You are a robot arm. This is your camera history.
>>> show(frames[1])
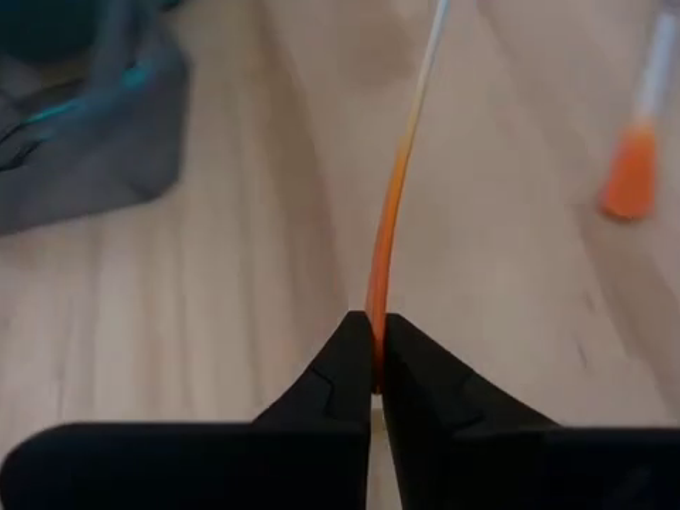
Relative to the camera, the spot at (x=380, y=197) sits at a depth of 23.7 cm.
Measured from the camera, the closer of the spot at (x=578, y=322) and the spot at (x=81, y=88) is the spot at (x=578, y=322).
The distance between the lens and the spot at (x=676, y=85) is 21.7 cm.
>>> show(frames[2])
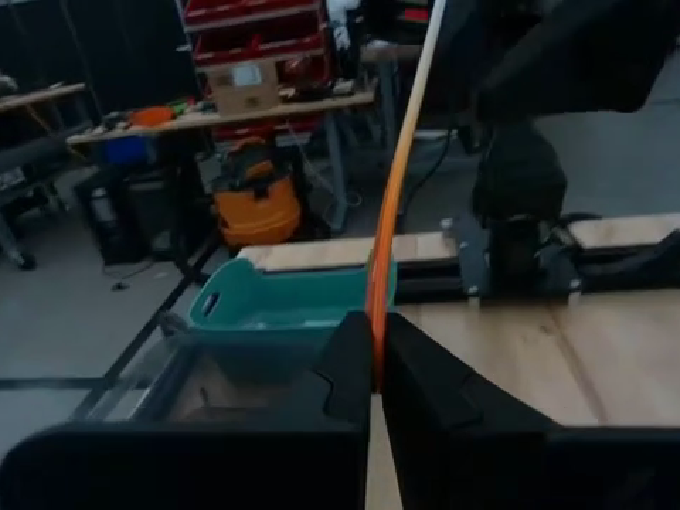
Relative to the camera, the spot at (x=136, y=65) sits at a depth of 389.2 cm.
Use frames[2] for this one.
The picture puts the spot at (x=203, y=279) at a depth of 238.3 cm.
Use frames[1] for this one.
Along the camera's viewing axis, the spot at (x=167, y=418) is 22.3 cm out.
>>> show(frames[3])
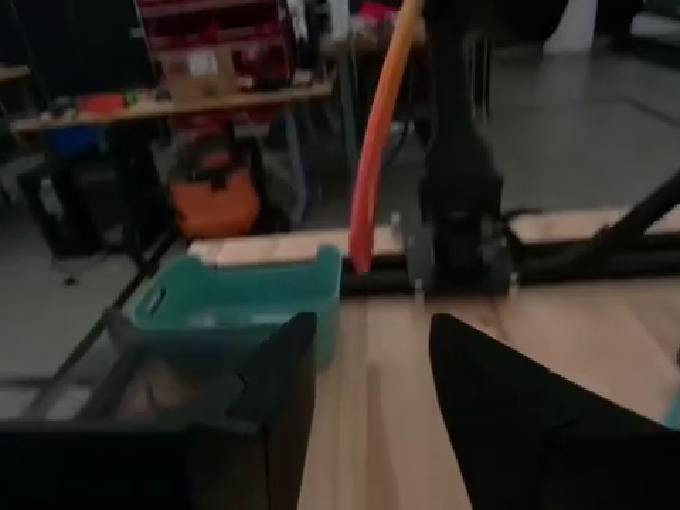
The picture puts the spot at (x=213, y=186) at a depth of 235.7 cm.
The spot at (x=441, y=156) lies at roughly 47.8 cm from the camera.
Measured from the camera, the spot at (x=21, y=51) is 363.2 cm away.
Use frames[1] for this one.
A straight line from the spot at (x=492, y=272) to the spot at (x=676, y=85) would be 12.8 cm long.
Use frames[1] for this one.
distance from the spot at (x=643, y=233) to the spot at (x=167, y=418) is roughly 23.4 cm
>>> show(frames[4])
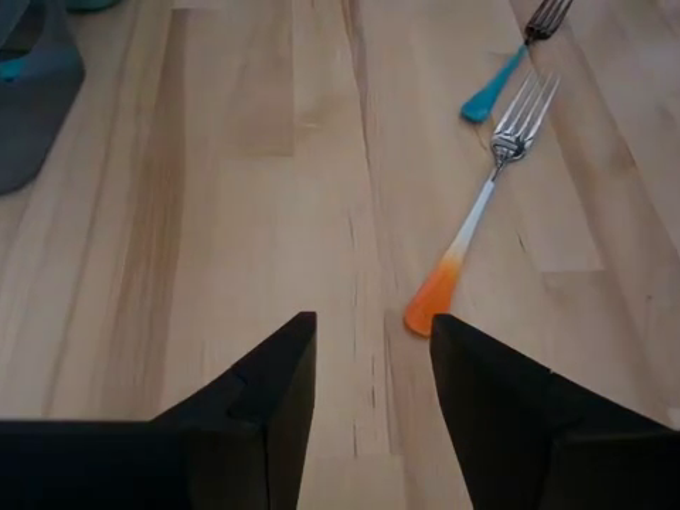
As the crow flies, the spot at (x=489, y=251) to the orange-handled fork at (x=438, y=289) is 4.3 cm.
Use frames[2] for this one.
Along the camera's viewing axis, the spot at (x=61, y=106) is 349.9 cm out.
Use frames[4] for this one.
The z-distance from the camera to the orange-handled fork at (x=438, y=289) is 25.1 cm.
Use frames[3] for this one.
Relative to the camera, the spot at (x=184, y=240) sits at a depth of 271.4 cm.
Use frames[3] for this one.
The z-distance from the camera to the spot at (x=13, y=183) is 360.2 cm.
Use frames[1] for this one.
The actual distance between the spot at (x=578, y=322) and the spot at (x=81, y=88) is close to 36.4 cm.
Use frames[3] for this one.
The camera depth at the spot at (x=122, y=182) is 247.9 cm.
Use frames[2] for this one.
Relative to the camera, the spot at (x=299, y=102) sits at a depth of 254.1 cm.
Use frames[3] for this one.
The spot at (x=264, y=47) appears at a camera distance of 301.9 cm.
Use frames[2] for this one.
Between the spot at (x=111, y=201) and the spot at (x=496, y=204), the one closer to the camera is the spot at (x=496, y=204).
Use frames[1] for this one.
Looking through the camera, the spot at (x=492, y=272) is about 20.7 cm away.
